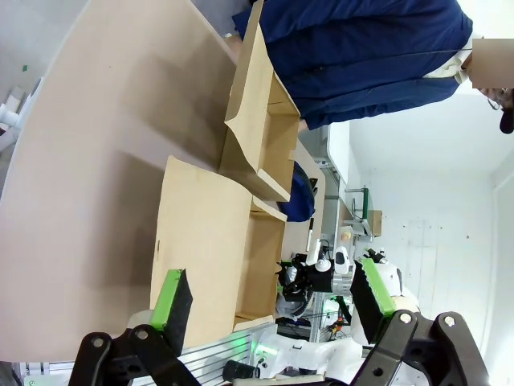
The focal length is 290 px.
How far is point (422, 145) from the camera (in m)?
2.908
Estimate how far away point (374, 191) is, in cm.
359.9
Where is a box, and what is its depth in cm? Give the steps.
Position in the image: (218, 232)
Edge pixels: (206, 343), (226, 177)
Size in the image = √((226 − 206)² + (343 − 177)²) = 167 px
True size ≈ 24.6 cm
Distance from the camera = focal length × true size ÷ size in the image = 290 × 24.6 ÷ 167 = 42.7 cm
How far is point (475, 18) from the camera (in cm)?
151.4
